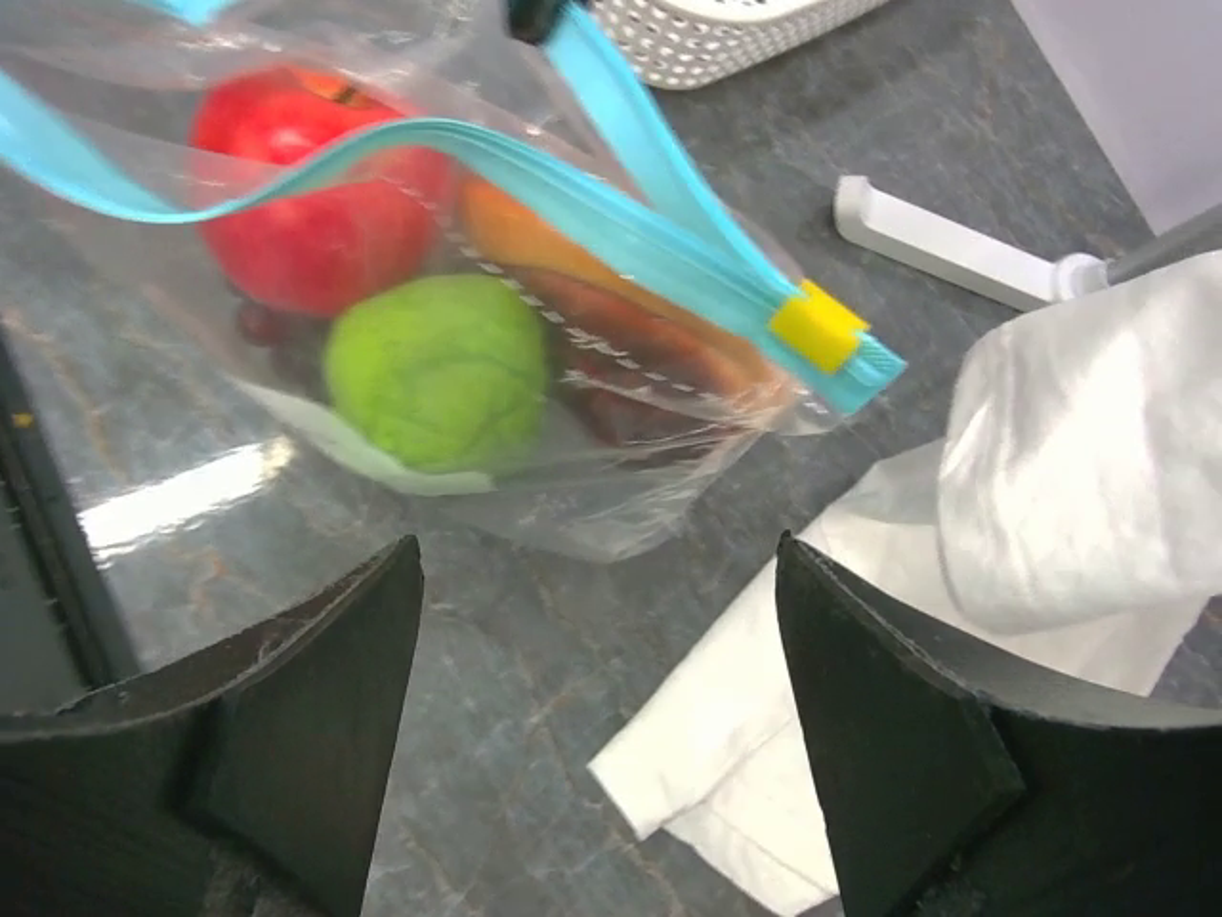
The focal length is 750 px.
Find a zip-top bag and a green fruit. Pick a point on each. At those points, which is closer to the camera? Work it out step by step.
Zip-top bag: pixel (468, 161), depth ≈ 13.6 cm
Green fruit: pixel (434, 363), depth ≈ 20.3 cm
Comparison: 13.6 < 20.3
Closer to the camera: zip-top bag
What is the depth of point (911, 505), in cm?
33.6
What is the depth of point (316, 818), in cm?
9.6
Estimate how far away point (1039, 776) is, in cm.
6.0
